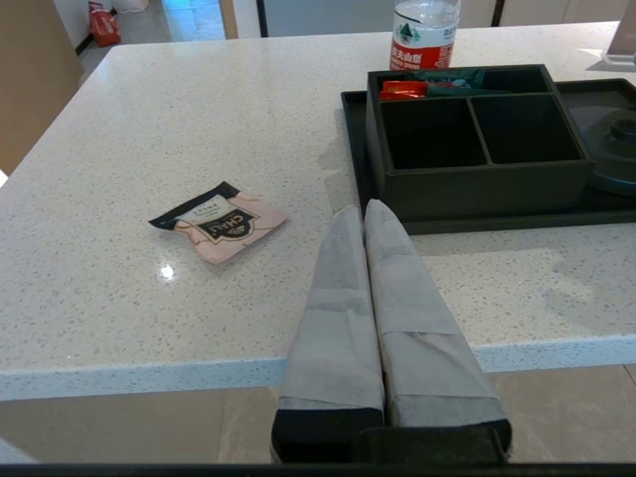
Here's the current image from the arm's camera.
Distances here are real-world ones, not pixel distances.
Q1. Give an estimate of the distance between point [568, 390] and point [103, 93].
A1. 127.4 centimeters.

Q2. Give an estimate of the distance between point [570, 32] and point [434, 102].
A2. 49.8 centimeters.

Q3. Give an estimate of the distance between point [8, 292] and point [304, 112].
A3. 35.8 centimeters.

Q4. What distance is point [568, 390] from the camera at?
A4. 115.2 centimeters.

